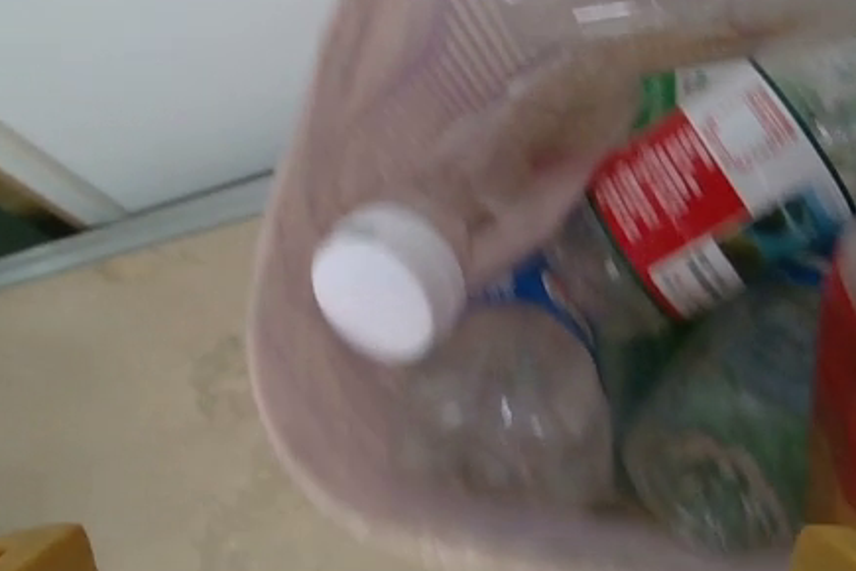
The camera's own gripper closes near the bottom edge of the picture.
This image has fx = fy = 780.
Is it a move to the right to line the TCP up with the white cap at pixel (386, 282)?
Nope.
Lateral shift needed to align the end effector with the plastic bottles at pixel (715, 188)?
82 millimetres right.
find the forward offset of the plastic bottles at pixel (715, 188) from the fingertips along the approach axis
154 millimetres.
